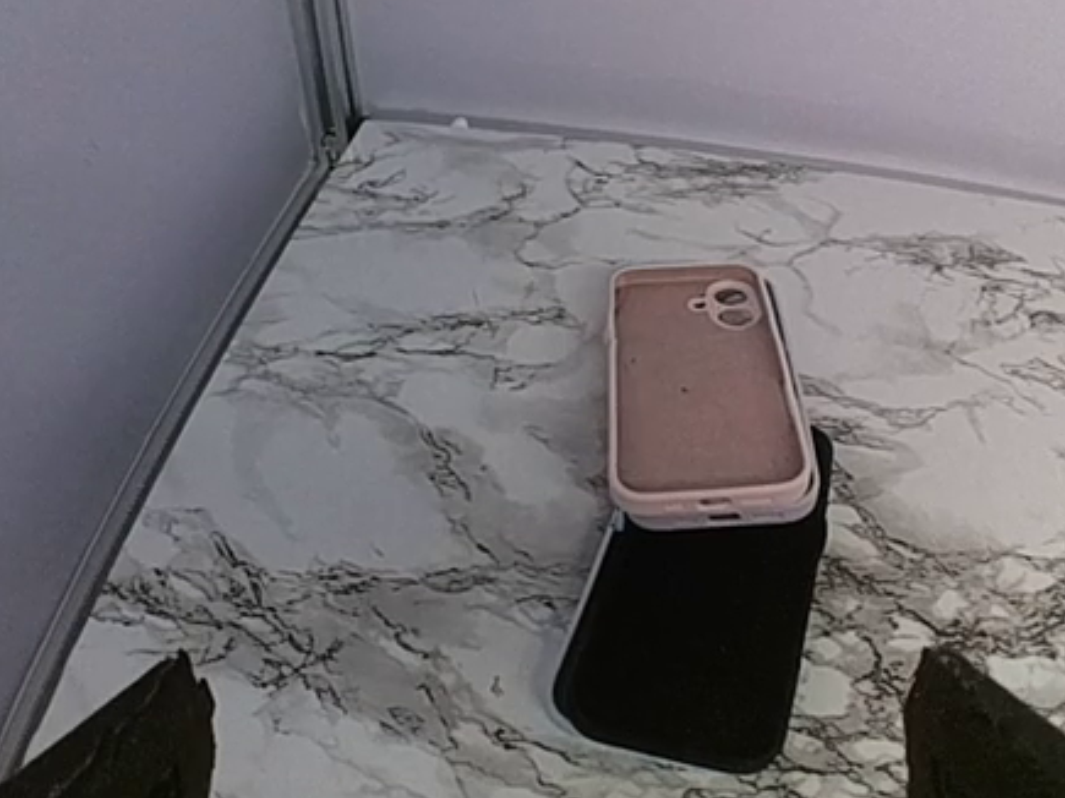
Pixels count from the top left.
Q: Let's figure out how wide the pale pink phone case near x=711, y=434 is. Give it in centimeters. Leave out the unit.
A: 7.9
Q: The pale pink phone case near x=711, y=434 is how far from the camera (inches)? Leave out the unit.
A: 12.5
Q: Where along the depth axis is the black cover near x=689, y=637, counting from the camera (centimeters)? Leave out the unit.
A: 27.2
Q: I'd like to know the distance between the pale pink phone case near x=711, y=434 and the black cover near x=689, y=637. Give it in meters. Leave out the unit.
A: 0.082
